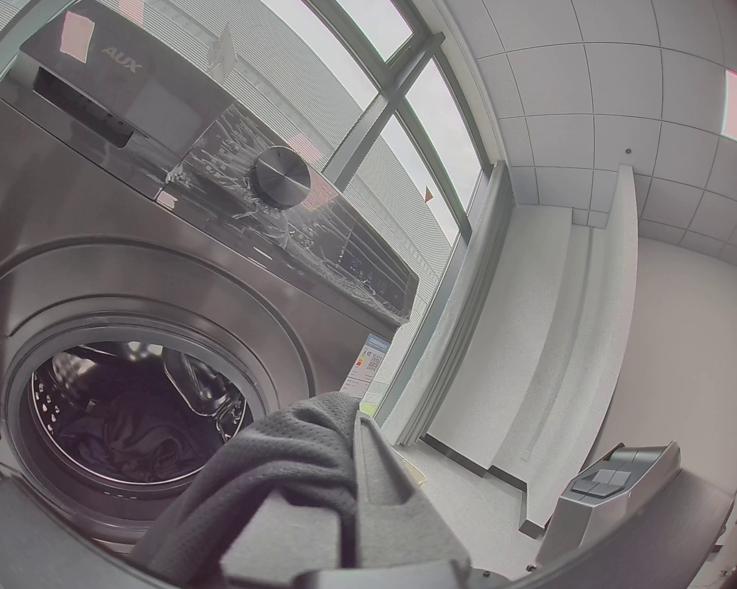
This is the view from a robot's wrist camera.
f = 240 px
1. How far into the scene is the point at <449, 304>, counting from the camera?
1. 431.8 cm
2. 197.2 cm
2. 197.2 cm
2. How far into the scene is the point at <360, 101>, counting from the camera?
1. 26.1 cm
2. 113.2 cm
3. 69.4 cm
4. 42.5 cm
2. 113.2 cm
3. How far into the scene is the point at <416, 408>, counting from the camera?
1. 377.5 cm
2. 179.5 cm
2. 179.5 cm
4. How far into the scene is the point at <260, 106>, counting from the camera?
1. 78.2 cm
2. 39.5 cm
1. 78.2 cm
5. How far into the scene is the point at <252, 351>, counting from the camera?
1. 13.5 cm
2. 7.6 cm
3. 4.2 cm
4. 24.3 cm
4. 24.3 cm
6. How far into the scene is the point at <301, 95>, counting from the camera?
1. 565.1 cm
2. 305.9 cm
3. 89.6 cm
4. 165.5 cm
3. 89.6 cm
